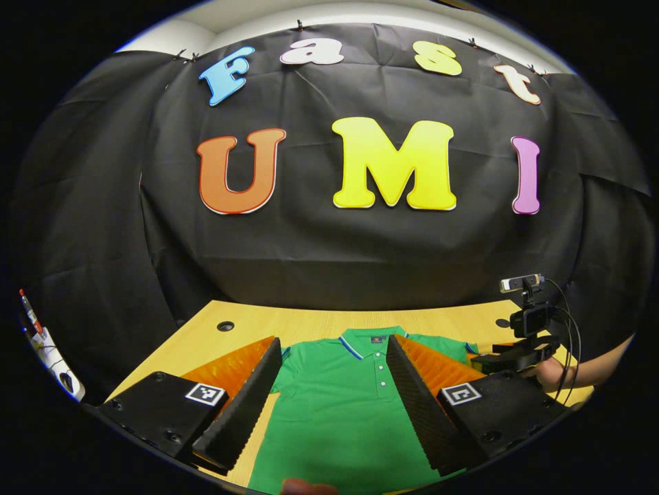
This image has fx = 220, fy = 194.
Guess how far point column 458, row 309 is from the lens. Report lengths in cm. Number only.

59.1

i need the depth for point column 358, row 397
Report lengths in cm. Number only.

30.5

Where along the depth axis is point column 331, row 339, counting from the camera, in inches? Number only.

19.6

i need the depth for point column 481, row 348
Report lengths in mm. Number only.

386

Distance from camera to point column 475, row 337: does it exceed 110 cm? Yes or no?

no

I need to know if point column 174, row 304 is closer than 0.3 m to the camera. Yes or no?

no

